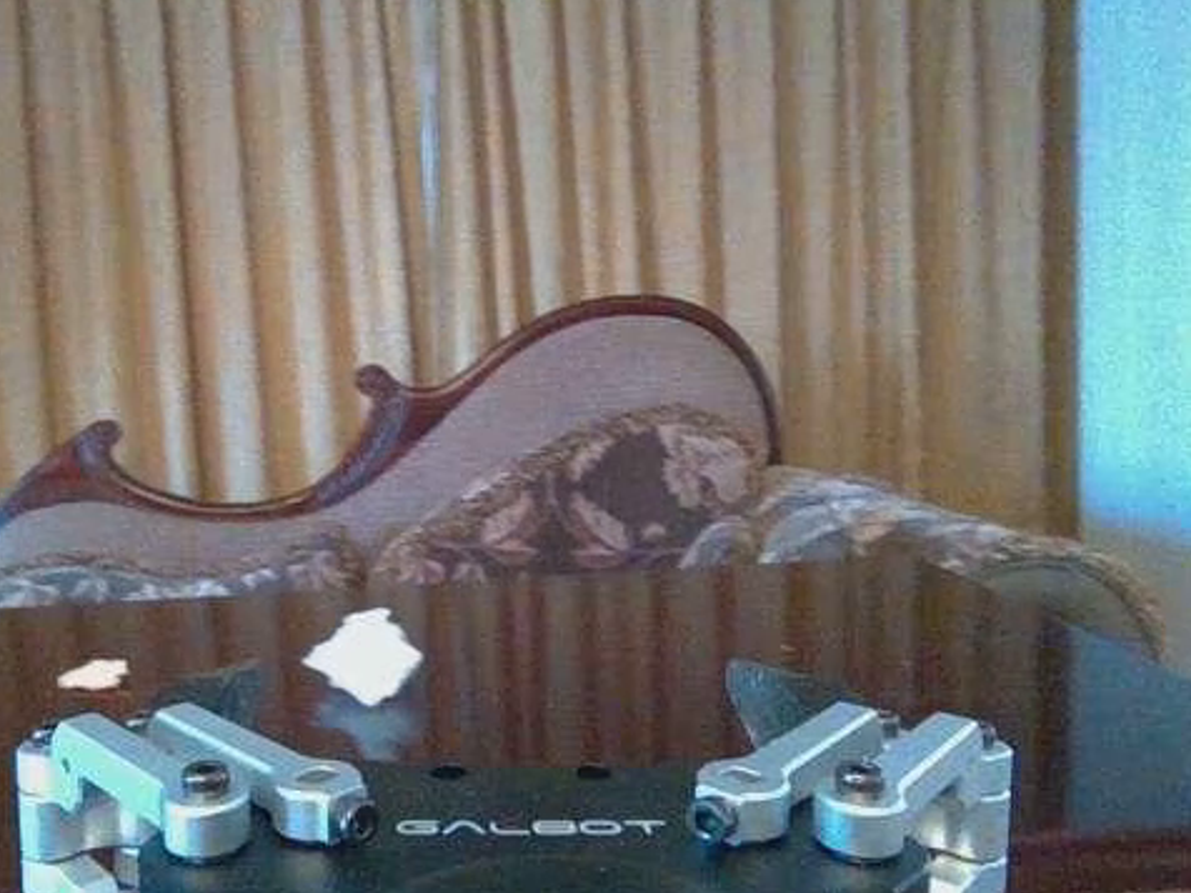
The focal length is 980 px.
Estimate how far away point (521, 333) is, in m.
1.986
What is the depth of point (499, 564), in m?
1.685
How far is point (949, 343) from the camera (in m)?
2.535
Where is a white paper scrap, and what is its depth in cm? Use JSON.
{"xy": [369, 659], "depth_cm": 55.8}
